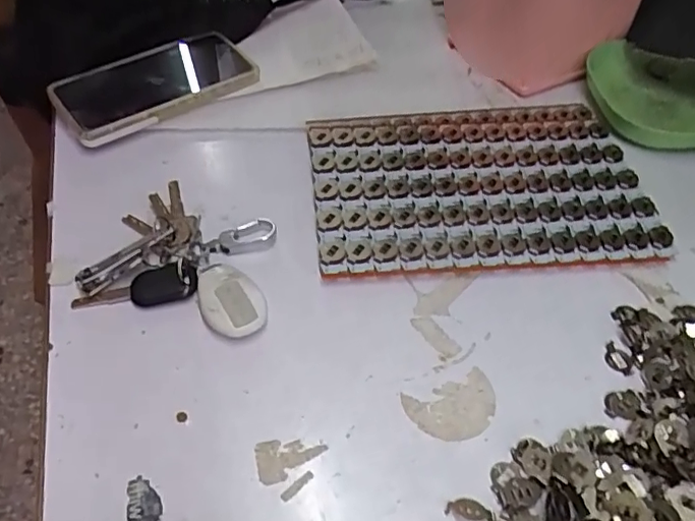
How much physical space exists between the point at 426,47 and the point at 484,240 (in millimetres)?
262

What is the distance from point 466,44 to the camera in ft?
1.815

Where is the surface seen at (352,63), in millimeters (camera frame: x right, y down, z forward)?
(5, -175, 511)

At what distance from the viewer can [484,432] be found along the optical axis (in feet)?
1.049

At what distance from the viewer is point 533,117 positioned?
0.488 metres

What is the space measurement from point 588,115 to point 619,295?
185 millimetres

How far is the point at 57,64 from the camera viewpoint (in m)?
0.721

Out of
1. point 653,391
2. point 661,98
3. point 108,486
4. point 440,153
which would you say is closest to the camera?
point 108,486

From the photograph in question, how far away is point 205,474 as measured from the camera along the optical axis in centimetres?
30.2

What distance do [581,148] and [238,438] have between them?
34.4 centimetres

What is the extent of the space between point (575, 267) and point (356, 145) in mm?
187

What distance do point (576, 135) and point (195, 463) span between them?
37.9 cm

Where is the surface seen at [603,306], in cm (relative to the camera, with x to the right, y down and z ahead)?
(16.9, 3.0, 37.7)

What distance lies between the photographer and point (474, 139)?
463 millimetres

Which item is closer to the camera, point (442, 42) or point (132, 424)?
point (132, 424)

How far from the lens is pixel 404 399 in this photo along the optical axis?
332 mm

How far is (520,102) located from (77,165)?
38.8cm

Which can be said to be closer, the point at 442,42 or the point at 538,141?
the point at 538,141

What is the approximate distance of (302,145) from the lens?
50.3cm

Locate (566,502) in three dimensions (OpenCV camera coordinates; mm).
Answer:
(112, 123, 293)

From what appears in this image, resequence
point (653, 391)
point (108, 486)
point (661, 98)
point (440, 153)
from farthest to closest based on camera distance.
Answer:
1. point (661, 98)
2. point (440, 153)
3. point (653, 391)
4. point (108, 486)

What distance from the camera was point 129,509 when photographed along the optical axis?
288mm
